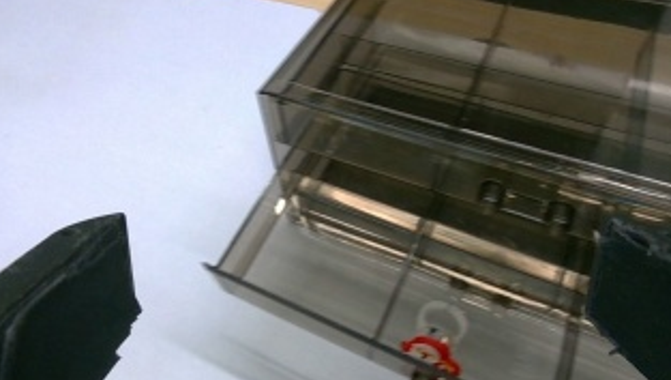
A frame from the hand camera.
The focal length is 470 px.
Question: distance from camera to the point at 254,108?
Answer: 13.6 inches

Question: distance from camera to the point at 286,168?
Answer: 9.0 inches

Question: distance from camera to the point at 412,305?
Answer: 9.7 inches

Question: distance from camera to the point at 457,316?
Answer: 8.1 inches

